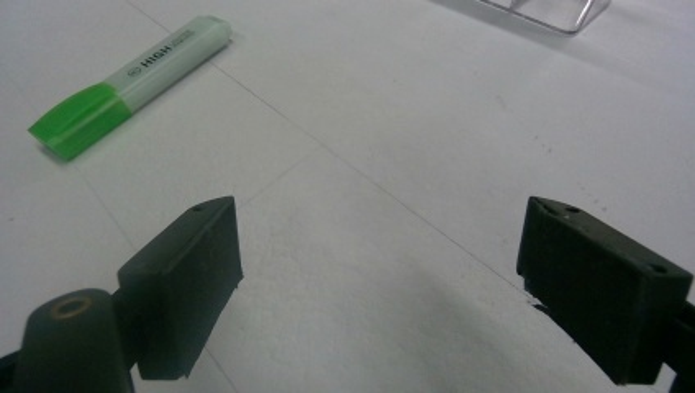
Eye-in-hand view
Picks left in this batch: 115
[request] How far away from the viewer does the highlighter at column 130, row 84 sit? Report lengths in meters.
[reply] 0.187 meters.
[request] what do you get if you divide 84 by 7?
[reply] 84 divided by 7 is 12.
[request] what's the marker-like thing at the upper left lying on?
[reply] It's lying on a white surface with thin lines on it.
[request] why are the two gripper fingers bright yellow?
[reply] They aren't yellow; the gripper fingers are black or very dark.
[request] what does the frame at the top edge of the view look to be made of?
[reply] Shiny metal wire or rod
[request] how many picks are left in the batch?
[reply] 115 picks
